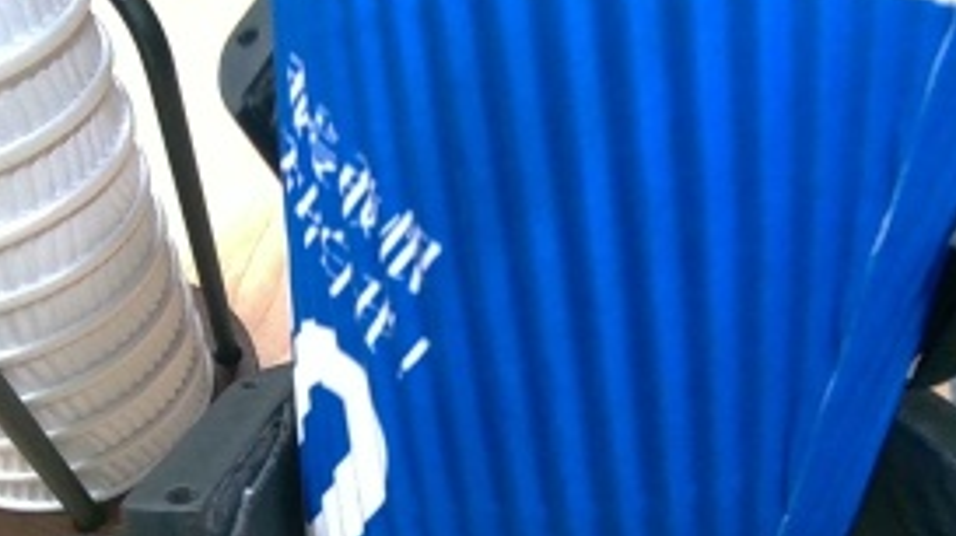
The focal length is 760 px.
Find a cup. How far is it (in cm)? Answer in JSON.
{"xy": [621, 331], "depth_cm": 5.3}
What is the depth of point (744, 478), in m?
0.058
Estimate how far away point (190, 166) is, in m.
0.185
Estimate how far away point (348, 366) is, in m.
0.063
